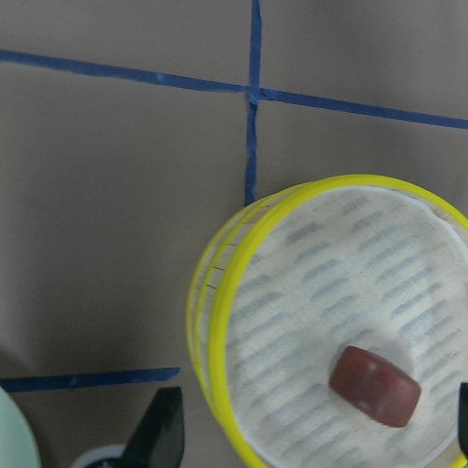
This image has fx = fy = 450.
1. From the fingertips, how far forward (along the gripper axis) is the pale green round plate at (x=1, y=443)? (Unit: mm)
approx. 155 millimeters
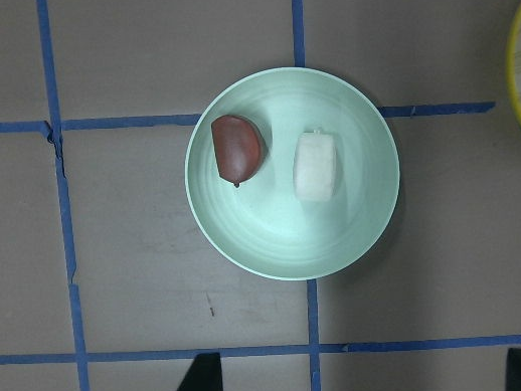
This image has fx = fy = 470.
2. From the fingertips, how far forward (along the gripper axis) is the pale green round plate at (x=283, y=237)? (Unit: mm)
approx. 303 millimeters
